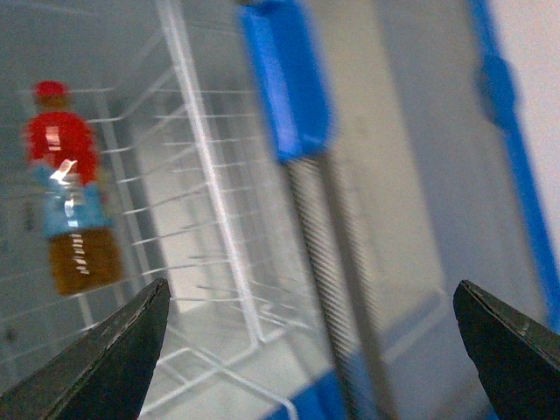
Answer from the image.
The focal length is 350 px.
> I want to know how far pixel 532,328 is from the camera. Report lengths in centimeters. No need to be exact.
8 cm
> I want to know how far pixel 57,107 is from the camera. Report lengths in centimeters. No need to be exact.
37 cm
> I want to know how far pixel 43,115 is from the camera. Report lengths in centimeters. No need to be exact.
35 cm
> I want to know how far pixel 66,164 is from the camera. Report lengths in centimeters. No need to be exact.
35 cm
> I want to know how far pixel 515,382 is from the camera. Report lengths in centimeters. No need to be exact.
8 cm
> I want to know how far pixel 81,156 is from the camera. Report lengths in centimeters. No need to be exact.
36 cm
